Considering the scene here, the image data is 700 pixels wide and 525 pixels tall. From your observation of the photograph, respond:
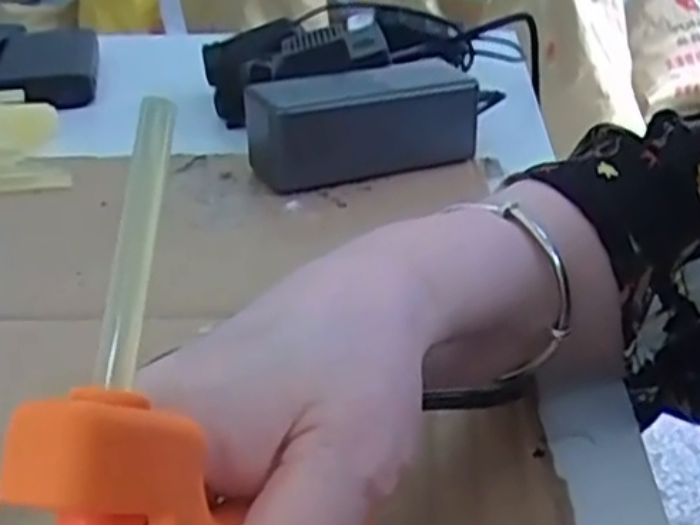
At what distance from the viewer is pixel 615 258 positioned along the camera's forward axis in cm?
29.9

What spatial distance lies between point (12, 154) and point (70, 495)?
468 millimetres

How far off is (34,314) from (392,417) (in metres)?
0.262

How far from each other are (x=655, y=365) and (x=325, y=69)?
0.305 meters

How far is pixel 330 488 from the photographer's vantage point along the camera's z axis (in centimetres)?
18.4

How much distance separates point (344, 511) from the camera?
18.3cm

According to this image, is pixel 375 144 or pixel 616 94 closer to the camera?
pixel 375 144

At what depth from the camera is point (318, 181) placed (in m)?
0.510

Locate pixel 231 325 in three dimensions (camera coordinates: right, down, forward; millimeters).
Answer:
(-27, 15, 210)

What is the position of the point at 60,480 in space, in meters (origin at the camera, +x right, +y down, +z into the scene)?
(-0.047, 0.035, 0.148)

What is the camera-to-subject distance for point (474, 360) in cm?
28.2

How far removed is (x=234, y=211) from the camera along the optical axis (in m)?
0.496

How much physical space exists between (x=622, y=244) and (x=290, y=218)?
8.68 inches

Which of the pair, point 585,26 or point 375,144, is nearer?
point 375,144

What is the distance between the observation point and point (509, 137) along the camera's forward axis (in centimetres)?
66.6

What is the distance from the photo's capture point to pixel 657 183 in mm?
321

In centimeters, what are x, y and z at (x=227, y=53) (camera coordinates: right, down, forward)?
(-9.3, -15.8, 69.0)

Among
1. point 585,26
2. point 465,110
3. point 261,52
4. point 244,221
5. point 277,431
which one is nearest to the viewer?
point 277,431

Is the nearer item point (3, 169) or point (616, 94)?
point (3, 169)

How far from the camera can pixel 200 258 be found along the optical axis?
17.35 inches

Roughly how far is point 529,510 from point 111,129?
56.2cm

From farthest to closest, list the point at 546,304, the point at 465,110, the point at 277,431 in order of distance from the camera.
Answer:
the point at 465,110 → the point at 546,304 → the point at 277,431

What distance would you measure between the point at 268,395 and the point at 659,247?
0.564ft
